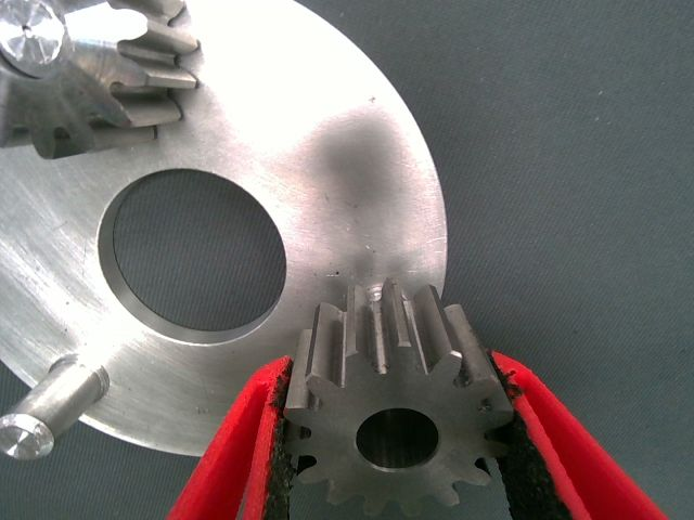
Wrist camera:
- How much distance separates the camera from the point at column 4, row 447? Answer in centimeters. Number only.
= 9.8
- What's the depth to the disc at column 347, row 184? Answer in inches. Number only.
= 4.0
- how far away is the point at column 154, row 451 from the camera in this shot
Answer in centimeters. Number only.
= 14.1
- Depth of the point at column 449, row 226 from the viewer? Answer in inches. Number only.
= 4.4
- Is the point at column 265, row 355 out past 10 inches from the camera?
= nope
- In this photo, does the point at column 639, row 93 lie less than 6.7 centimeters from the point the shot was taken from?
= nope
